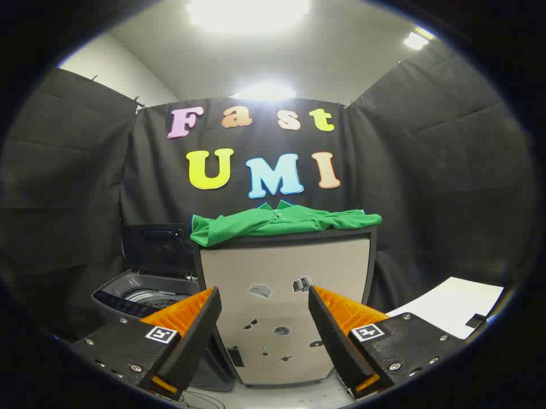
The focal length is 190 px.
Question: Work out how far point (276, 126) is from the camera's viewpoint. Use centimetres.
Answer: approximately 125.4 cm

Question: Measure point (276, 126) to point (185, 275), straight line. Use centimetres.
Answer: approximately 121.2 cm

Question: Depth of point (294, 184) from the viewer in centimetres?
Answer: approximately 117.1 cm

